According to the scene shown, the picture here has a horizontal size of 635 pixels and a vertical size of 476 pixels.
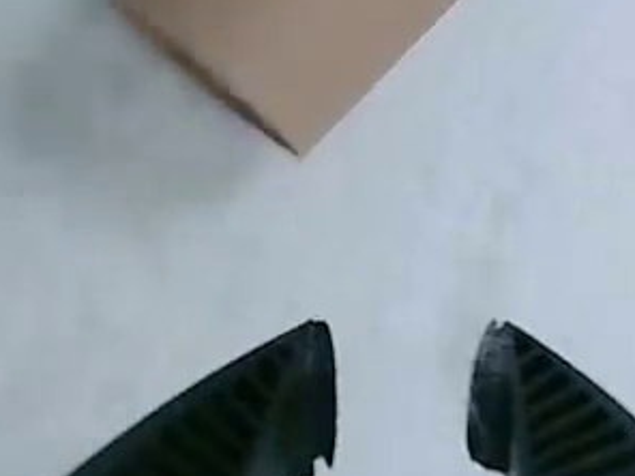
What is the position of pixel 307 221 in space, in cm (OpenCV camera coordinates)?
(-0.3, -0.4, 25.7)

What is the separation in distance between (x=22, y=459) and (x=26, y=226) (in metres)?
0.057

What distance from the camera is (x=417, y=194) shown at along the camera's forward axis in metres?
0.264

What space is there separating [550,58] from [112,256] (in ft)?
0.434

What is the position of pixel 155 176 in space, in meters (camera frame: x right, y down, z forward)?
(-0.041, -0.016, 0.247)

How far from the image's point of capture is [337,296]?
0.260m

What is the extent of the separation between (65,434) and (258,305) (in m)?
0.056

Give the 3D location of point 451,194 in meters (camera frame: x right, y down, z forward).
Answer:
(0.037, -0.012, 0.267)

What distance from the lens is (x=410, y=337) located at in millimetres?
265

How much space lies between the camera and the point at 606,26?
0.905 ft

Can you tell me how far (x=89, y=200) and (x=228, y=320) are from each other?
0.152 ft

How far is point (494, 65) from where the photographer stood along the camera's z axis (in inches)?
10.58

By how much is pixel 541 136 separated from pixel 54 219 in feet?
0.438

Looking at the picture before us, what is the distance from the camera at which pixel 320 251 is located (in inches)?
10.16

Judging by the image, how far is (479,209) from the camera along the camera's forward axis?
10.58 inches

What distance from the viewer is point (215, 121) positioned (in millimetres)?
250

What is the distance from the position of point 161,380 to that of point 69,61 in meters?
0.083

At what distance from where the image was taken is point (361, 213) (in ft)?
0.853
